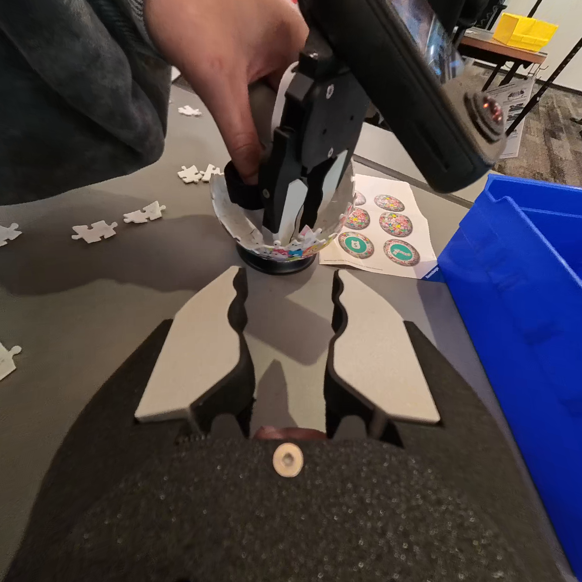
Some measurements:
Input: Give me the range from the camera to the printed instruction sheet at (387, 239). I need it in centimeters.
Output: 31.1
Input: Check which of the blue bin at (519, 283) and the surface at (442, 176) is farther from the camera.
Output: blue bin at (519, 283)
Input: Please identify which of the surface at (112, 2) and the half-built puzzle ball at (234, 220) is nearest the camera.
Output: surface at (112, 2)
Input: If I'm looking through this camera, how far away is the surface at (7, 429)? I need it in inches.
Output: 6.0
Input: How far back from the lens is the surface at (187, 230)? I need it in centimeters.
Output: 27.4
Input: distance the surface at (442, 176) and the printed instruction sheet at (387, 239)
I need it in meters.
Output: 0.204
